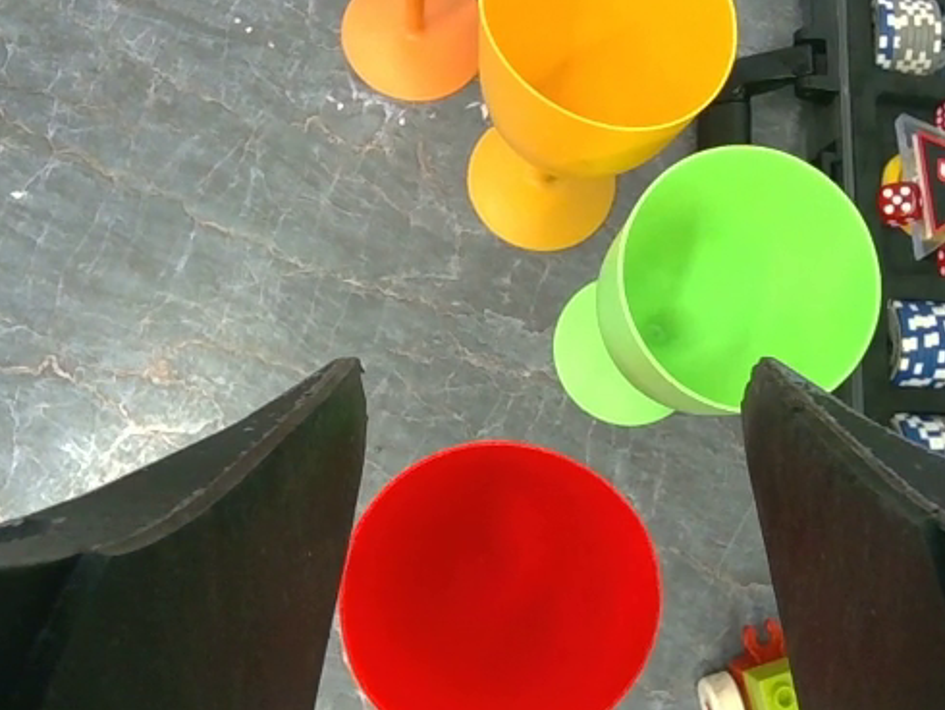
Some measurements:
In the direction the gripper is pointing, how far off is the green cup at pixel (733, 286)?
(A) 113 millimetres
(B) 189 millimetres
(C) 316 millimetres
(A)

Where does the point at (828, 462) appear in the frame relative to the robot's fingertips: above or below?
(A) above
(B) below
(B)

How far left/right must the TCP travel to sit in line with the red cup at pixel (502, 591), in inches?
Left 0.7 inches.

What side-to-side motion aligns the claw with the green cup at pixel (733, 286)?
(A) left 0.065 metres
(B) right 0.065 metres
(B)

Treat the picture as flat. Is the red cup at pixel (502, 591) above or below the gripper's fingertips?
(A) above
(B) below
(B)

